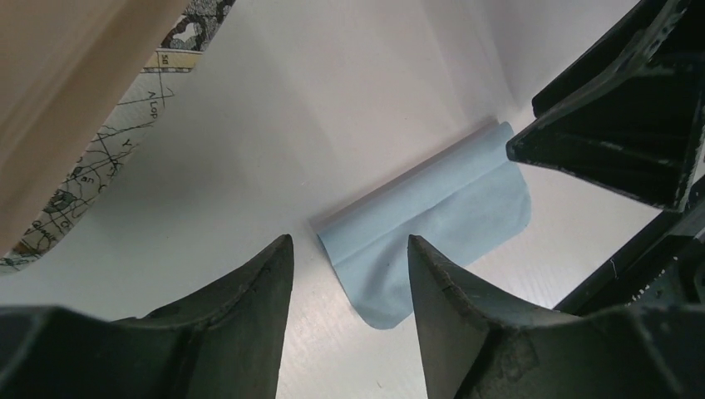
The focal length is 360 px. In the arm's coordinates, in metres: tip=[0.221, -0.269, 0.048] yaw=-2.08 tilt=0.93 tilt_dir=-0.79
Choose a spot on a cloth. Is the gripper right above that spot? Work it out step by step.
Cloth: at (432, 208)
Where the gripper would land: (325, 235)
Error right in the image ≈ 0.066 m
Error up in the image ≈ 0.014 m
Image right, in the arm's axes = (cos(yaw), sin(yaw)) = (cos(-2.08), sin(-2.08)) = (-0.487, -0.873)
Image up, in the arm's axes = (-sin(yaw), cos(yaw)) = (0.873, -0.487)
Move = error right × image right + error up × image up = 0.066 × (-0.487, -0.873) + 0.014 × (0.873, -0.487) = (-0.020, -0.064) m
Target = tip + move = (0.221, -0.269) + (-0.020, -0.064) = (0.201, -0.333) m
Distance to move = √((-0.020)² + (-0.064)²) = 0.067 m
Lined up (within 0.02 m)? 0.067 ≥ 0.02, so no
